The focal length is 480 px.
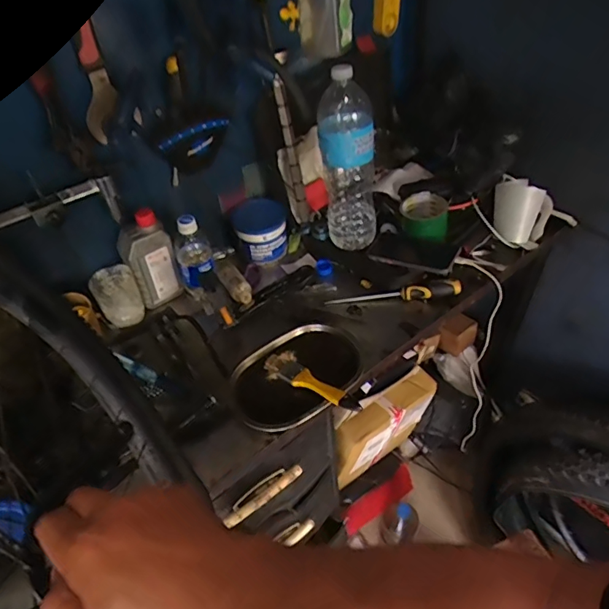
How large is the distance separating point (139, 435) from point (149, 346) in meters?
0.24

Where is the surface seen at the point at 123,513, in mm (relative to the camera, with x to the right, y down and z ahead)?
(-104, 120, 276)

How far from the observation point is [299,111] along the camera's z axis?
30.83 inches

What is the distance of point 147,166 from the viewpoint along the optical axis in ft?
2.55

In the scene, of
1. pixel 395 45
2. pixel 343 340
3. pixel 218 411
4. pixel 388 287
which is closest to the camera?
pixel 218 411

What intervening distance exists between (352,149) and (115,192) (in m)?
0.38

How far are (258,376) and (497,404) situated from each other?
2.775 feet

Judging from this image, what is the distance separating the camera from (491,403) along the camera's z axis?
1349 mm

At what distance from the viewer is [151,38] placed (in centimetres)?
69.7

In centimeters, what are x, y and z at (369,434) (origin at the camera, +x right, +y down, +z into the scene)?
(13.8, 27.5, 101.4)

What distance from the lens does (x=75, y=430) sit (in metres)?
0.73

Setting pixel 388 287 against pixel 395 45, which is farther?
pixel 395 45

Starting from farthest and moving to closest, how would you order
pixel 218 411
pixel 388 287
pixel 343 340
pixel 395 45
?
1. pixel 395 45
2. pixel 388 287
3. pixel 343 340
4. pixel 218 411

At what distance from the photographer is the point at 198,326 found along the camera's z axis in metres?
0.85

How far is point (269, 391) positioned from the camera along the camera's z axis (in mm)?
734

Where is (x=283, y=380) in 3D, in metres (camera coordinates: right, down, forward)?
(-0.032, 0.117, 0.735)

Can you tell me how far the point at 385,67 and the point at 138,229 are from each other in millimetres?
603

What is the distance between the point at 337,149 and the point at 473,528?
3.572 feet

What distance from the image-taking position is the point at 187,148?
30.38 inches

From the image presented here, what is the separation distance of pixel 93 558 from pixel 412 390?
98.5cm

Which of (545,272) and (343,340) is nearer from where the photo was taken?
(343,340)

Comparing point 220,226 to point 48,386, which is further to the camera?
point 220,226

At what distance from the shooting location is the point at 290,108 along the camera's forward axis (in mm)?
801
